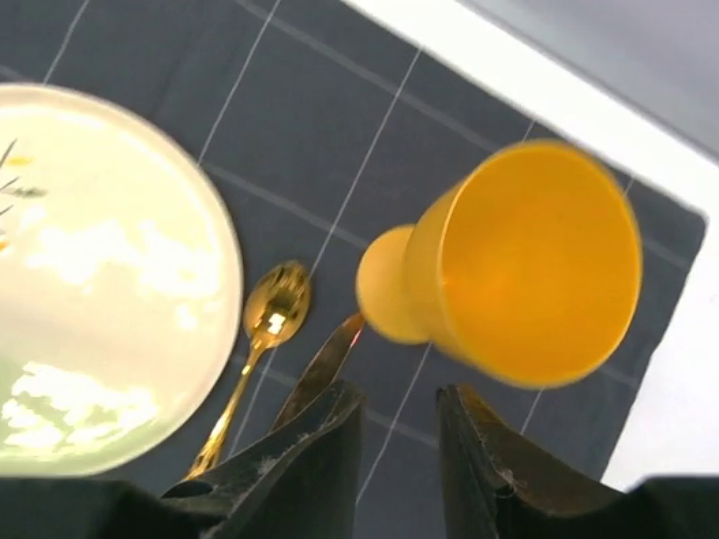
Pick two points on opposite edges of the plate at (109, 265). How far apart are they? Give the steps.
True size ≈ 20.2 cm
Edge pixels: (108, 103), (108, 468)
Apparent size = 468 − 103 = 365 px
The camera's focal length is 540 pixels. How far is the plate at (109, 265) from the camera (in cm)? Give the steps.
Distance from the camera = focal length × true size / apparent size = 540 × 20.2 / 365 = 29.9 cm
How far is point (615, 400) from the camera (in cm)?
38.8
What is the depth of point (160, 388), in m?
0.31
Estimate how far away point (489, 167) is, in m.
0.19
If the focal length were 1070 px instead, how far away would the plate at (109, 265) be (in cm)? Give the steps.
Distance from the camera = focal length × true size / apparent size = 1070 × 20.2 / 365 = 59.2 cm
